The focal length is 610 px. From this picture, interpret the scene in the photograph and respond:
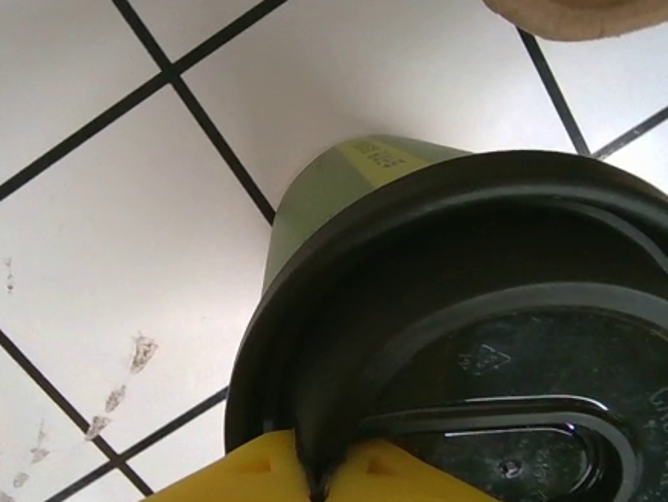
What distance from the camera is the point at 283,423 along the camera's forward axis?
0.095 m

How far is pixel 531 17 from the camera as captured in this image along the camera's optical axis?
0.150 meters

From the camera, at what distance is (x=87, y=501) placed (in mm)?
226

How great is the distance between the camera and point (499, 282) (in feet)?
0.255

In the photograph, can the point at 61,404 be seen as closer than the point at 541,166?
No

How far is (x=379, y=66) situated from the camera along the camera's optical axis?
0.189 metres

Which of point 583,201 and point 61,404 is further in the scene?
point 61,404

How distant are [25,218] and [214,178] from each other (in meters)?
0.062

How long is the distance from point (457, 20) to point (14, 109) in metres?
0.139

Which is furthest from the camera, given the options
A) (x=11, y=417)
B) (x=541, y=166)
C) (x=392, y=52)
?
(x=11, y=417)

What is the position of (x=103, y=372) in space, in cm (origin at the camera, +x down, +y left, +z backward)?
(4.3, 8.1, -21.0)

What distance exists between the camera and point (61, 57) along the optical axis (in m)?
0.176

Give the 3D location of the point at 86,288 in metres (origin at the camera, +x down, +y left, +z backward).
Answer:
(0.013, 0.083, -0.199)

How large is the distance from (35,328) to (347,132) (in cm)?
12.4

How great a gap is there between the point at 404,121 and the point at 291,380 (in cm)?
12.5

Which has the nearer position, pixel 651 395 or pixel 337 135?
pixel 651 395

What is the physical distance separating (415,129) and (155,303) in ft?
0.343

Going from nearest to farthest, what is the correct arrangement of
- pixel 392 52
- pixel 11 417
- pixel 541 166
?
pixel 541 166 < pixel 392 52 < pixel 11 417

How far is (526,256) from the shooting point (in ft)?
0.265

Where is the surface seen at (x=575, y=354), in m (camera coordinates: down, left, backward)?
(0.015, -0.035, -0.089)

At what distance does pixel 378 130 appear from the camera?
0.196 metres

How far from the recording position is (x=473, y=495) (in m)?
0.074
